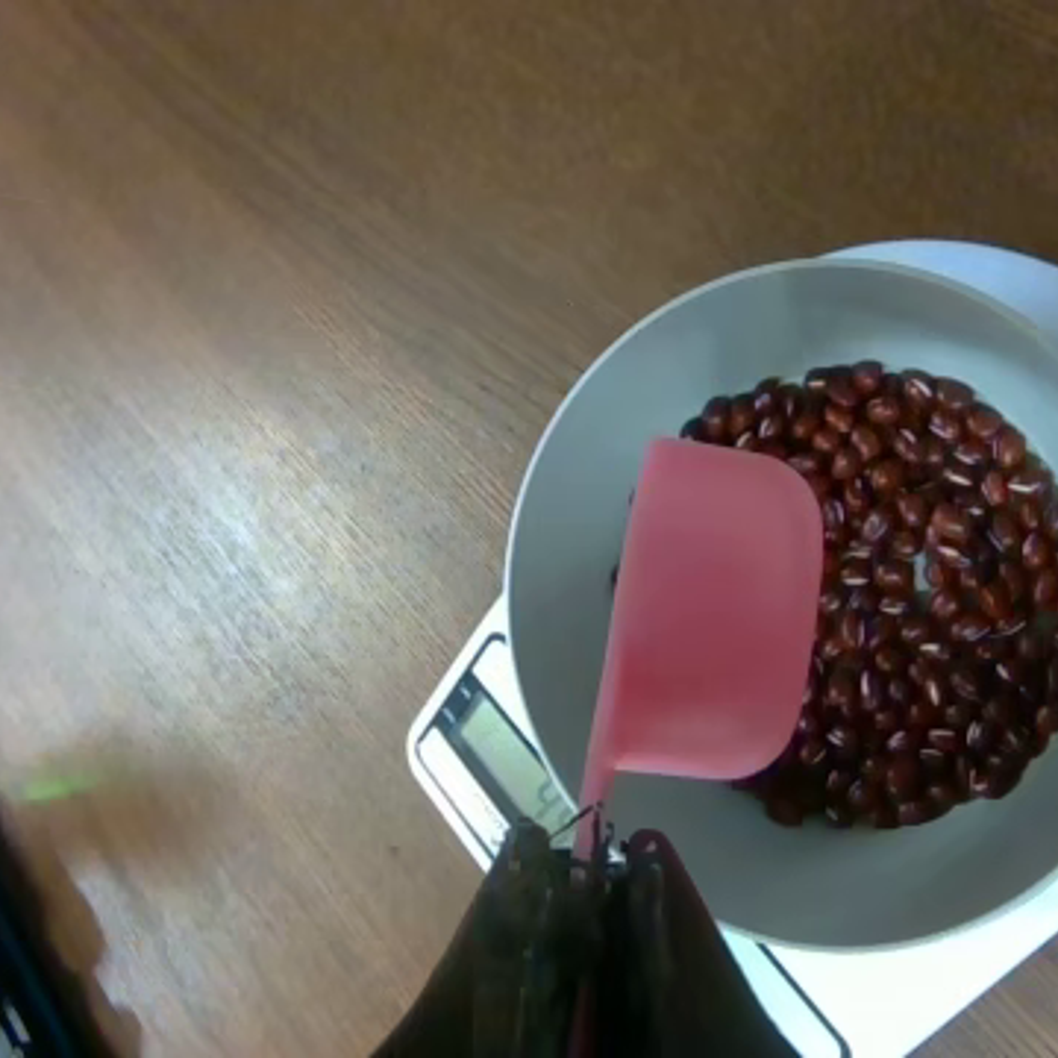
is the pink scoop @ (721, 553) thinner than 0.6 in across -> No
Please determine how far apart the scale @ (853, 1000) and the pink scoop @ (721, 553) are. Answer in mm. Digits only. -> 153
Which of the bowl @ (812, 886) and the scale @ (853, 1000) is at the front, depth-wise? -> bowl
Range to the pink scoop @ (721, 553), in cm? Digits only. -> 12.2
